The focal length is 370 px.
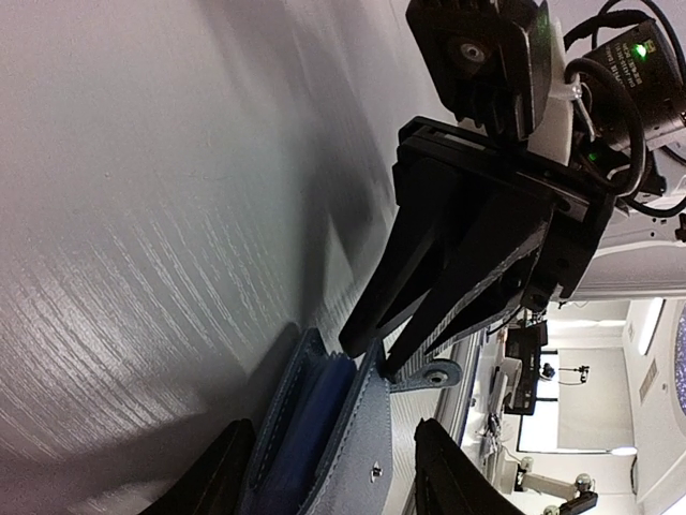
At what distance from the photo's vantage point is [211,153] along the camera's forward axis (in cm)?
9.3

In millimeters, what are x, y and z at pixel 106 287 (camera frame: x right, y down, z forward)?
(-47, 7, 66)

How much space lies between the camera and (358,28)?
0.589 ft

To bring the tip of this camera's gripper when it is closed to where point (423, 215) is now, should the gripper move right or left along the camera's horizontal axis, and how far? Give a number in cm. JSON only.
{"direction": "right", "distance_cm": 3.4}

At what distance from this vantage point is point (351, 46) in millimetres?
170

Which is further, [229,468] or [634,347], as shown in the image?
[634,347]

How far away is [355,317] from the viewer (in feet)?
0.424

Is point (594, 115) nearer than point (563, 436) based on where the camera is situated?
Yes

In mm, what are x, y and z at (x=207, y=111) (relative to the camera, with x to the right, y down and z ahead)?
(-34, -38, 91)

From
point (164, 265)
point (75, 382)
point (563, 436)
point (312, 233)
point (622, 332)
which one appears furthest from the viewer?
point (622, 332)

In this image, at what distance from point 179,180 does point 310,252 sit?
61 mm

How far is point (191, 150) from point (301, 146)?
52 millimetres

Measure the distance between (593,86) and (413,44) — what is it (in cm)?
18.2

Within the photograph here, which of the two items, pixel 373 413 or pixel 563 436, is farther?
pixel 563 436

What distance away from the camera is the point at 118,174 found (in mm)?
69

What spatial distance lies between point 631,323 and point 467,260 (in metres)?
6.229

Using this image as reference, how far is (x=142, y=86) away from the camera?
7.2 centimetres

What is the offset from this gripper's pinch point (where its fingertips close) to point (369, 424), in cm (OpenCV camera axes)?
(1.2, 0.6, 2.1)

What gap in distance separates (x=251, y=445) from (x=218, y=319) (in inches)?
1.45

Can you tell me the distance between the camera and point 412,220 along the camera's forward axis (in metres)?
0.134

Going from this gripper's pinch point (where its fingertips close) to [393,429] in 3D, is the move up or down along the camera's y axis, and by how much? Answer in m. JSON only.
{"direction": "down", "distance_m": 0.059}

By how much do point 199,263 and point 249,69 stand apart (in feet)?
0.208

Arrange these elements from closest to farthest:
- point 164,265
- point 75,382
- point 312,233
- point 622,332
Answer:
point 75,382, point 164,265, point 312,233, point 622,332

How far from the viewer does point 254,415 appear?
104 millimetres

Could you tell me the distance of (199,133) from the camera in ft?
0.293

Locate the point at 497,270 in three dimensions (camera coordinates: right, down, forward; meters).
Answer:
(0.056, 0.007, 0.117)

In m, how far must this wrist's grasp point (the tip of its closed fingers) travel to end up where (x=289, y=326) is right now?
0.042
